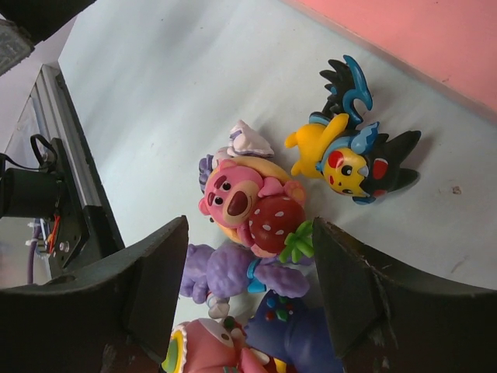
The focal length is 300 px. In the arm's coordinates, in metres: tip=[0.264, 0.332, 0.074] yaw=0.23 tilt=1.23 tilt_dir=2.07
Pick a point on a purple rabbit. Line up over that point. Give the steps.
Purple rabbit: pixel (228, 271)
Where the gripper would land: (257, 224)
Gap right in the picture ≈ -0.034 m
Gap up in the picture ≈ -0.024 m
Picture right, in the arm's axes = (cos(yaw), sin(yaw)) = (cos(0.23), sin(0.23)) = (0.974, 0.228)
Picture up, in the arm's axes = (-sin(yaw), cos(yaw)) = (-0.228, 0.974)
Move = gap right × picture right + gap up × picture up = -0.034 × (0.974, 0.228) + (-0.024) × (-0.228, 0.974) = (-0.028, -0.031) m
Goal = tip + move = (0.264, 0.332) + (-0.028, -0.031) = (0.236, 0.301) m
Length of the move = √((-0.028)² + (-0.031)²) = 0.042 m
Lined up before moving (within 0.02 m)? 0.042 ≥ 0.02, so no
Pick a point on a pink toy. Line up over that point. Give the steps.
Pink toy: pixel (203, 347)
Where the gripper would land: (257, 224)
Gap right in the picture ≈ -0.043 m
Gap up in the picture ≈ -0.065 m
Picture right, in the arm's axes = (cos(yaw), sin(yaw)) = (cos(0.23), sin(0.23)) = (0.974, 0.228)
Picture up, in the arm's axes = (-sin(yaw), cos(yaw)) = (-0.228, 0.974)
Move = gap right × picture right + gap up × picture up = -0.043 × (0.974, 0.228) + (-0.065) × (-0.228, 0.974) = (-0.027, -0.073) m
Goal = tip + move = (0.264, 0.332) + (-0.027, -0.073) = (0.237, 0.259) m
Length of the move = √((-0.027)² + (-0.073)²) = 0.078 m
Lined up before moving (within 0.02 m)? 0.078 ≥ 0.02, so no
